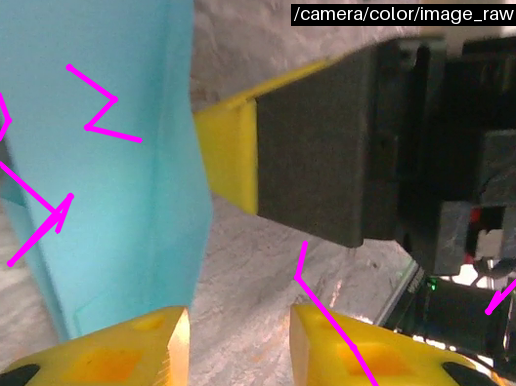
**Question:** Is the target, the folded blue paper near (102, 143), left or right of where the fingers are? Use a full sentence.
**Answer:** To grasp the folded blue paper near (102, 143), the jaws have to slide left.

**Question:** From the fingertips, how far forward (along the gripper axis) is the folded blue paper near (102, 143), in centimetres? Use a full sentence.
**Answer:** The along-axis distance from the fingertips to the folded blue paper near (102, 143) works out to 6.3 cm.

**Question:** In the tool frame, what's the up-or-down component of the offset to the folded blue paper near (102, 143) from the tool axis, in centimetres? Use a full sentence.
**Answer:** In the end effector frame, the vertical misalignment between the approach axis and the folded blue paper near (102, 143) is 2.4 cm up.

